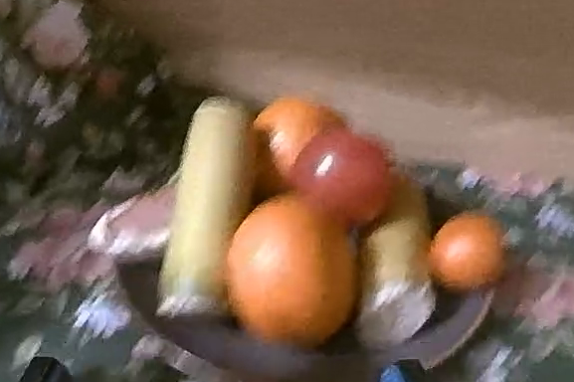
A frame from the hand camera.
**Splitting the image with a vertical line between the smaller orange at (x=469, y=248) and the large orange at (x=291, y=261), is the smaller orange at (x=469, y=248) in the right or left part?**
right

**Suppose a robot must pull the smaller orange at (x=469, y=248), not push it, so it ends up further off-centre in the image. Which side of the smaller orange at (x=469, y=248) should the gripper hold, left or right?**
right

